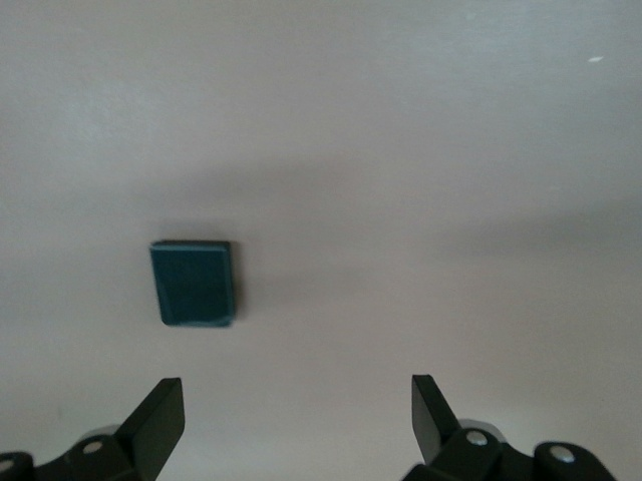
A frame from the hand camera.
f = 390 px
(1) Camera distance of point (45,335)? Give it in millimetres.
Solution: It's 398 millimetres away.
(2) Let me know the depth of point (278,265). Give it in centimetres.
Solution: The camera is 35.8 centimetres from point (278,265).
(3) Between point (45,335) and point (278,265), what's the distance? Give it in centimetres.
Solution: I'd say 26.1 centimetres.
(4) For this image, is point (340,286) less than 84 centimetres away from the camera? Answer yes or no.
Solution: Yes.
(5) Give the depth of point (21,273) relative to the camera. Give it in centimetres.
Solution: Roughly 37.7 centimetres from the viewpoint.
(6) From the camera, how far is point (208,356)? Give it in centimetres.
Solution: Approximately 39.6 centimetres.
